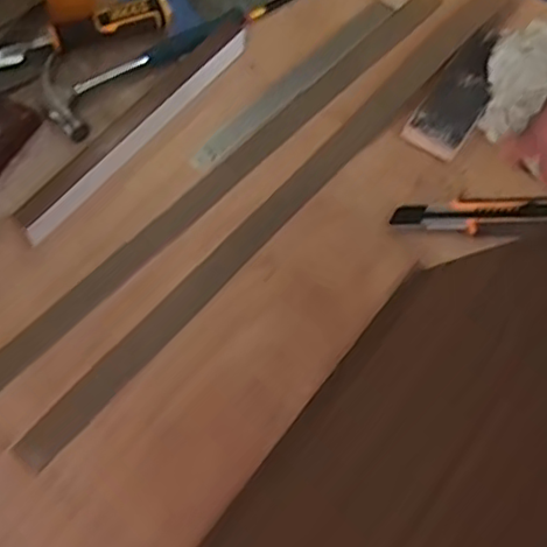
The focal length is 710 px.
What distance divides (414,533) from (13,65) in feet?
1.987

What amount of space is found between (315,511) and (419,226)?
29.5cm

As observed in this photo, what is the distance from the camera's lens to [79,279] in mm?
649

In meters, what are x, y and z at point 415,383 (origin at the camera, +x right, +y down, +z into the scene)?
(0.100, 0.077, 0.498)

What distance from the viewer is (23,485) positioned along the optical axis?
1.795ft

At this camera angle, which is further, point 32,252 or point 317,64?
point 317,64

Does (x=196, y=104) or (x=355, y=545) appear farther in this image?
(x=196, y=104)

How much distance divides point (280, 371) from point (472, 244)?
0.719 ft

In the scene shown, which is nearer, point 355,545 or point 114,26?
point 355,545

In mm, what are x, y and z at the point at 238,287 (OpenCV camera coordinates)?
(-31, 12, 624)

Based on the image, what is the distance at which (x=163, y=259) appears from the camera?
67.6 centimetres

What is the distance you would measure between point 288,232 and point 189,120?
0.168 m

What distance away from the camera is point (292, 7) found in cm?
80.8

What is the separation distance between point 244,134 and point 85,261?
0.212 metres

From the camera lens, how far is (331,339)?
61.6 cm

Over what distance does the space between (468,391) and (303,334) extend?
17.5cm

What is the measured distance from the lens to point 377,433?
501mm

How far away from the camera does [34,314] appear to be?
63.0 cm

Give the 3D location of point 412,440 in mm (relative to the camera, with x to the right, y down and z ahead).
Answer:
(96, 115, 490)

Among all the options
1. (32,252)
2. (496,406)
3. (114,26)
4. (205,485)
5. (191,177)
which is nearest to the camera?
(496,406)

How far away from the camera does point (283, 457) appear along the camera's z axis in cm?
51.7

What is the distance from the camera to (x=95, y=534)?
54.3cm

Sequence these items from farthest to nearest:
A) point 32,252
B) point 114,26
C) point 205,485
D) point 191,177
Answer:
point 114,26
point 191,177
point 32,252
point 205,485
